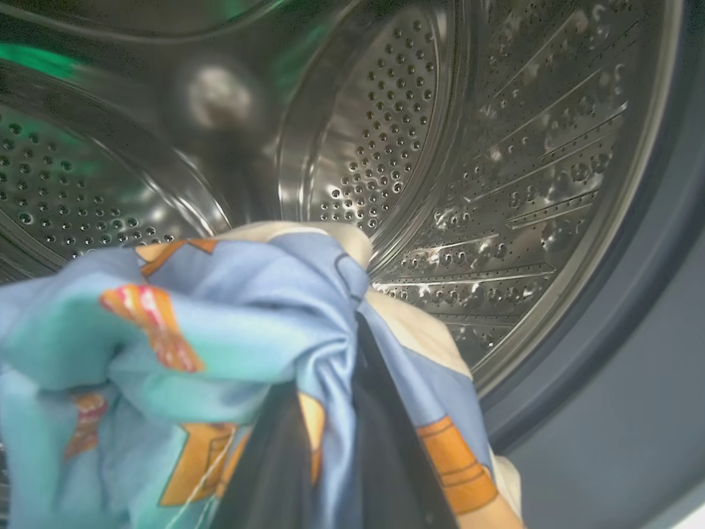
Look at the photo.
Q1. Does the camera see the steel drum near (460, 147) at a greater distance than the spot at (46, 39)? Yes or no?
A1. Yes

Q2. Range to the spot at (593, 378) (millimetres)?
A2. 154 millimetres or so.

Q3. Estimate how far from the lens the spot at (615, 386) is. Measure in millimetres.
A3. Somewhere near 146 millimetres.

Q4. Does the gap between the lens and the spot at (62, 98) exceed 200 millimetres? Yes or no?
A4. Yes

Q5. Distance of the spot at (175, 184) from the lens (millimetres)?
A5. Roughly 347 millimetres from the viewpoint.

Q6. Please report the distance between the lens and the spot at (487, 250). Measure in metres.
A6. It's roughly 0.342 metres from the lens.

